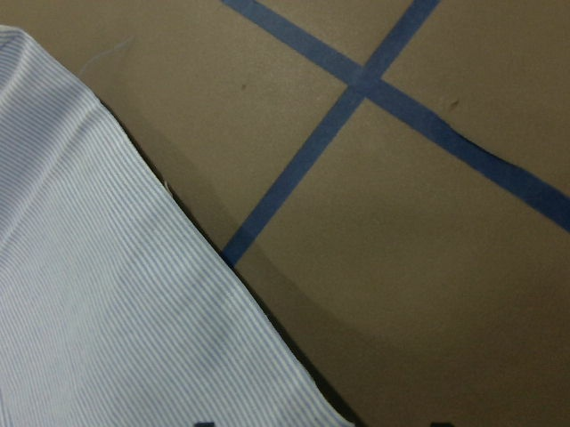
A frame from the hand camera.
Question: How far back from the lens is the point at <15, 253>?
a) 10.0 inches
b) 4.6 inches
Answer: a

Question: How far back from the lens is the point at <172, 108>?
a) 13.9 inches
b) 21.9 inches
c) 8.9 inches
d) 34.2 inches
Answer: c

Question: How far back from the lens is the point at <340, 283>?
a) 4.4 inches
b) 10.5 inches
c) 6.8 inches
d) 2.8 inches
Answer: c

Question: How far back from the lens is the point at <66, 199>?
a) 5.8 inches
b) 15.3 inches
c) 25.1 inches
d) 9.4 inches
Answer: d

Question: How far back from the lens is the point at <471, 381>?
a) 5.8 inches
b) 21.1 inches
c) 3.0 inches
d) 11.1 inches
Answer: a

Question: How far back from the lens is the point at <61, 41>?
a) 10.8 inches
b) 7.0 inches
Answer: a

